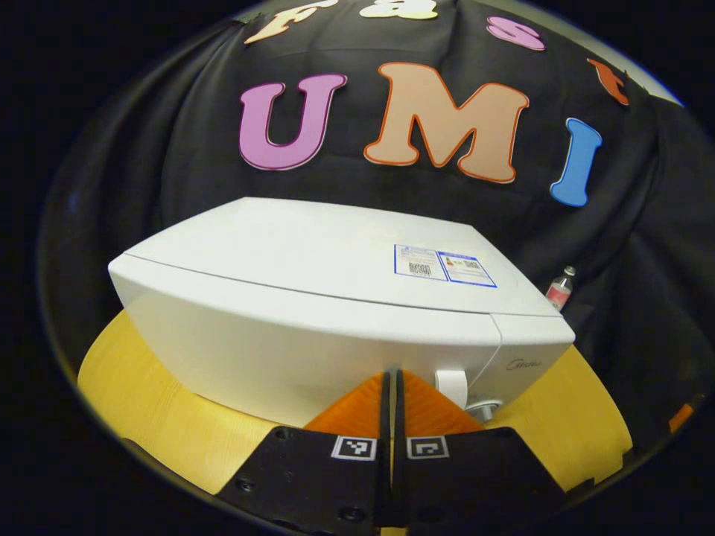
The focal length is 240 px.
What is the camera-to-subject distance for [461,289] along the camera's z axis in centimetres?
15.3

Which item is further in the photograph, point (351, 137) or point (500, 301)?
point (351, 137)

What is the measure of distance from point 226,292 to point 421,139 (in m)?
0.479

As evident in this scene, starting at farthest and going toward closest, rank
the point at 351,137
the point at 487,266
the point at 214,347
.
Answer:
the point at 351,137 → the point at 487,266 → the point at 214,347

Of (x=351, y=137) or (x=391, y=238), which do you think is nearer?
(x=391, y=238)

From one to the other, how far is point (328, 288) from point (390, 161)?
0.425 m

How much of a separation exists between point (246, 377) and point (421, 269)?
0.170 meters

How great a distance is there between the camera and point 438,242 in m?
0.233

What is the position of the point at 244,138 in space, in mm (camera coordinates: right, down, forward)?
(-326, -396, 508)

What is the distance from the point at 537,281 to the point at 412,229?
0.493 metres

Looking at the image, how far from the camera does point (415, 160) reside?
1.445ft

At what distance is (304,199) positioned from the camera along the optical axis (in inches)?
21.60

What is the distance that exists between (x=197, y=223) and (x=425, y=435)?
11.59 inches

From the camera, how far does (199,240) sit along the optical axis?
18.5 cm

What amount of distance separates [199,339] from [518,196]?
0.600m

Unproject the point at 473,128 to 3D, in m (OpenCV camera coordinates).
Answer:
(0.228, -0.339, 0.374)

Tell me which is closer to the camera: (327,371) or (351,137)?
(327,371)

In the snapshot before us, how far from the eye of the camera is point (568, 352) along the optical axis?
13.53 inches

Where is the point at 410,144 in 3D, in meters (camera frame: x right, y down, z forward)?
(0.101, -0.294, 0.426)

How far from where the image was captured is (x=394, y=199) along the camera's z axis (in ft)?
1.637

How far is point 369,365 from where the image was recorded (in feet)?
0.415

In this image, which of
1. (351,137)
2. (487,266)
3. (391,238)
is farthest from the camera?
(351,137)

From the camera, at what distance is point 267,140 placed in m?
0.501
